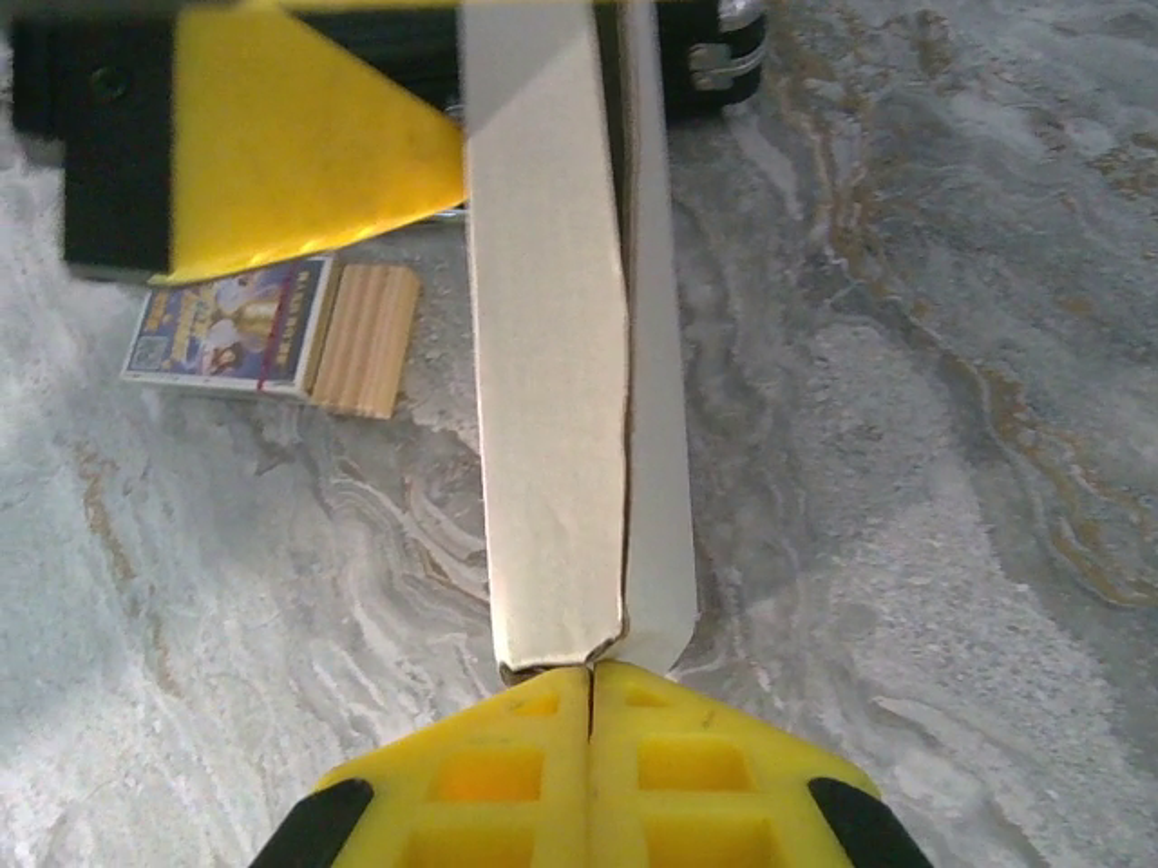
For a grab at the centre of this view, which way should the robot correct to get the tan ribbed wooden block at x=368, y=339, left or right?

Left

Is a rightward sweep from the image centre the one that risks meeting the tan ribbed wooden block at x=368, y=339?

No

